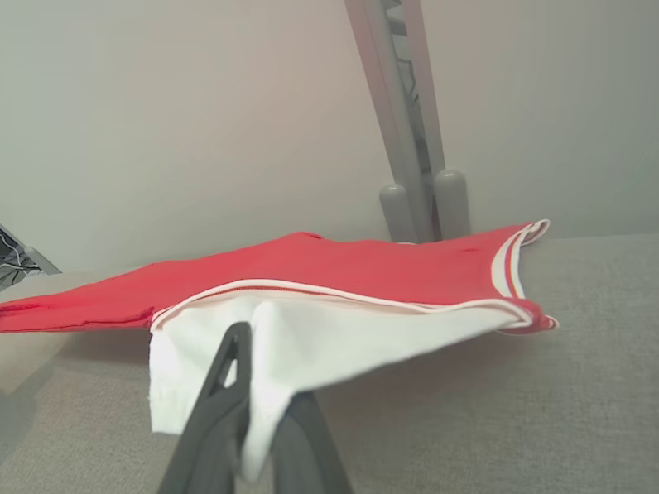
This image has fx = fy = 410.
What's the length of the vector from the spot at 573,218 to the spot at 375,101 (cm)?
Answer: 31.4 cm.
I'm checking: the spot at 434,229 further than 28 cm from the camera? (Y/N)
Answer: Y.
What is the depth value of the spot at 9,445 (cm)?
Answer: 30.0 cm.
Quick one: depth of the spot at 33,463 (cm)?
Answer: 28.0 cm.
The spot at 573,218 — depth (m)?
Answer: 0.615 m.
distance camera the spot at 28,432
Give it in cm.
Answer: 30.6 cm.
